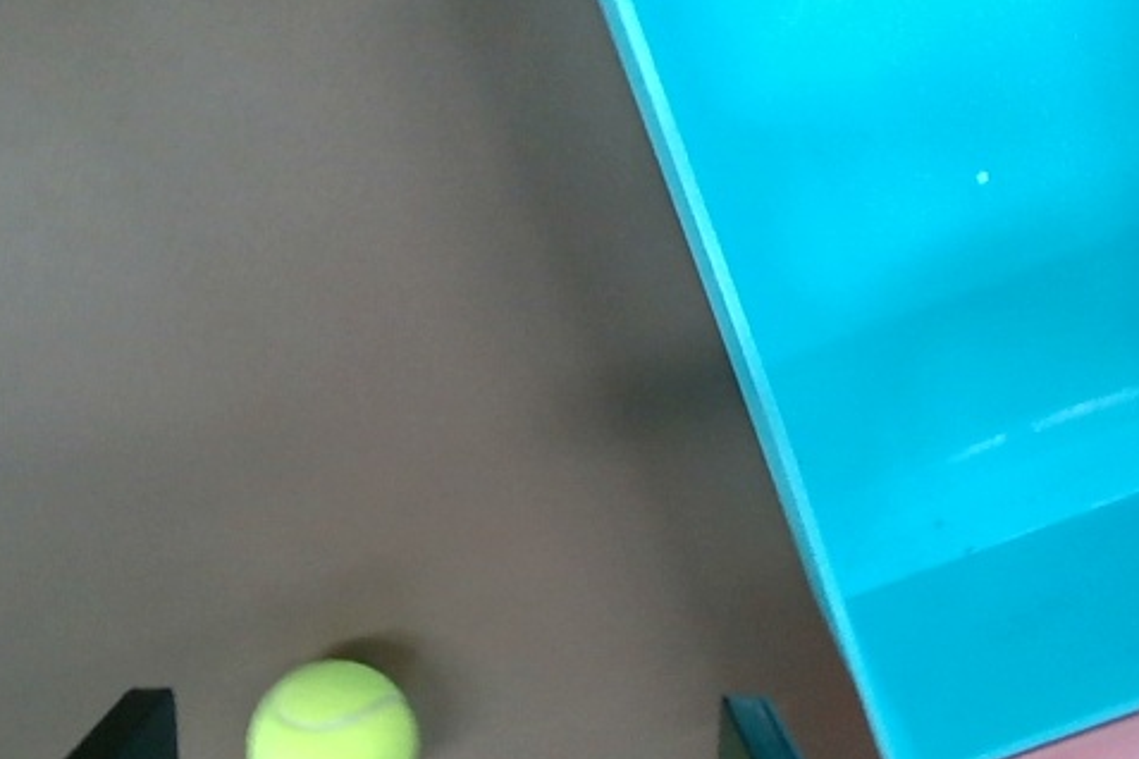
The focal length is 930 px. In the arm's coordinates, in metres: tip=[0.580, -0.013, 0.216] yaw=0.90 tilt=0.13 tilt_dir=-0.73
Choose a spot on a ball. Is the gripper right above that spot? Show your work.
Ball: pixel (333, 745)
Where the gripper would land: (488, 395)
Offset right in the image: about -0.060 m
Offset up in the image: about -0.124 m
Image right, in the arm's axes = (cos(yaw), sin(yaw)) = (cos(0.90), sin(0.90)) = (0.622, 0.783)
Image up, in the arm's axes = (-sin(yaw), cos(yaw)) = (-0.783, 0.622)
Move = offset right * image right + offset up * image up = -0.060 * (0.622, 0.783) + (-0.124) * (-0.783, 0.622) = (0.060, -0.124) m
Target = tip + move = (0.580, -0.013) + (0.060, -0.124) = (0.640, -0.137) m
Distance to move = sqrt(0.060^2 + (-0.124)^2) = 0.138 m
Lined up (within 0.02 m)? 0.138 >= 0.02, so no
